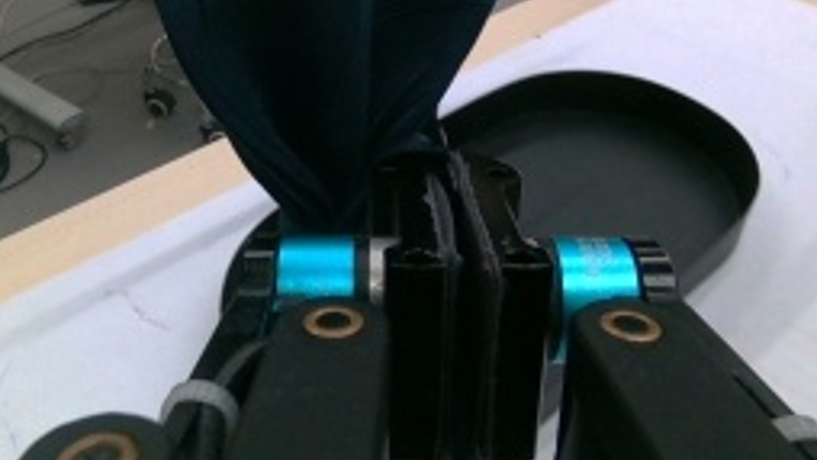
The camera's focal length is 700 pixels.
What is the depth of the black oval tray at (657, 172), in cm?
37.3
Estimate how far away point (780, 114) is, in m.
0.437
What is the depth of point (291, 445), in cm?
5.8
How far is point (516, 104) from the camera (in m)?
0.432
